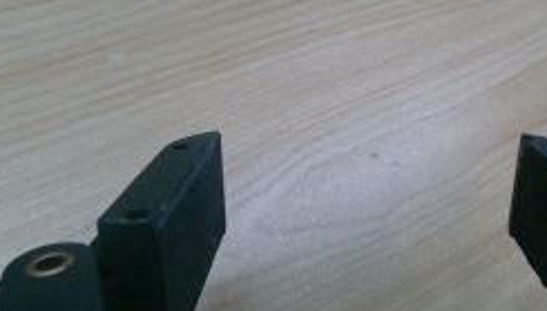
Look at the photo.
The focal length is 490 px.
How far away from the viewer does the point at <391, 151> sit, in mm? Roughly 145 mm.
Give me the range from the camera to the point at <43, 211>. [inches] Approximately 5.0 in.
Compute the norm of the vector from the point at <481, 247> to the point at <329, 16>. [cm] 9.8 cm
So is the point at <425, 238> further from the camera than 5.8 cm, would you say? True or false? True.
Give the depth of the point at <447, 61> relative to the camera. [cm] Maybe 16.8 cm.
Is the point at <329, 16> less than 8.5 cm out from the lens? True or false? False.
